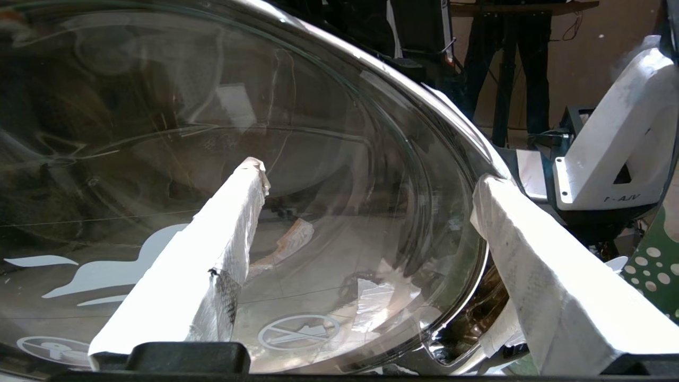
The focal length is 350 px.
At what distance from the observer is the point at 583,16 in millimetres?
615
